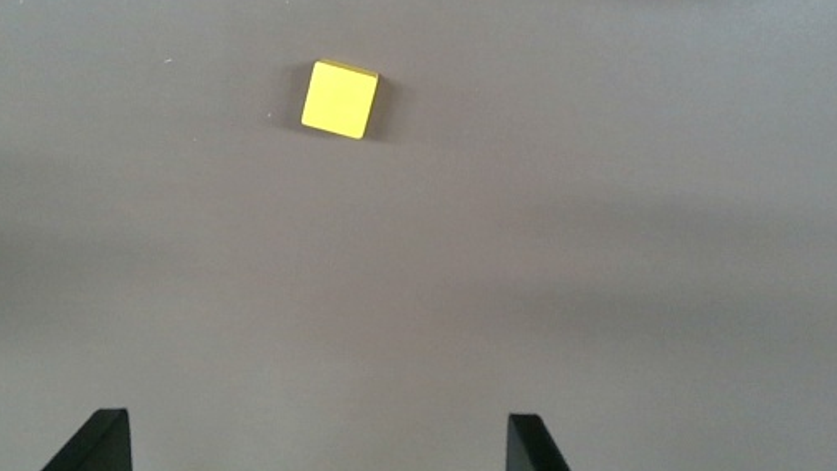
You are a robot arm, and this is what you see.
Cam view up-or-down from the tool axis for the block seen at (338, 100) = up
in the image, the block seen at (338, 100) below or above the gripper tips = above
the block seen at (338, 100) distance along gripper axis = 0.34 meters
